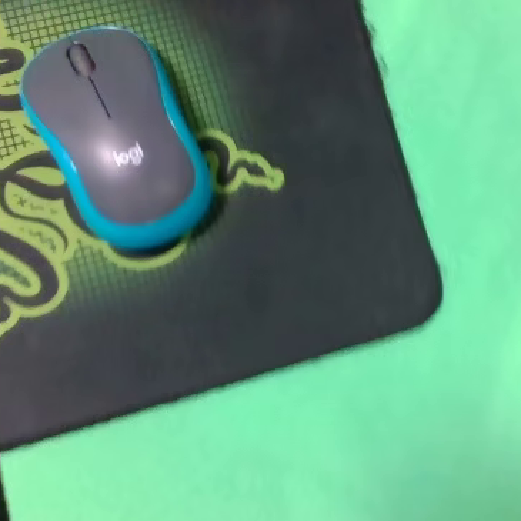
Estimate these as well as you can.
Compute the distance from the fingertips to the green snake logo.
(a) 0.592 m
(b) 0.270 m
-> (b) 0.270 m
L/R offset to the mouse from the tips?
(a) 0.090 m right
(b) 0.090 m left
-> (b) 0.090 m left
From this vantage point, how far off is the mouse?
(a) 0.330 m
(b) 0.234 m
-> (a) 0.330 m
